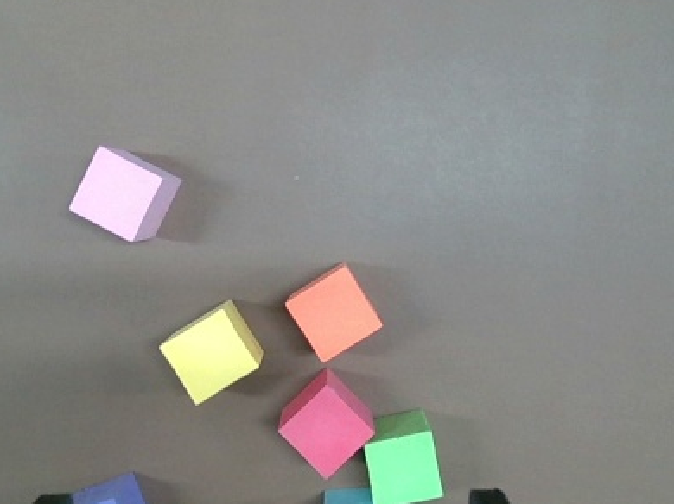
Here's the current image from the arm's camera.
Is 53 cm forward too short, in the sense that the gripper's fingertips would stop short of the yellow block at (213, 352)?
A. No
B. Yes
A. No
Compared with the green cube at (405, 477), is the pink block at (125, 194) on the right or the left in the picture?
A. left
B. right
A. left
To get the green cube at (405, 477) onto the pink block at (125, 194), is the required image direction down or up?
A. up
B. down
A. up
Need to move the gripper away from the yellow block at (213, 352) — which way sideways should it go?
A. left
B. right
B. right
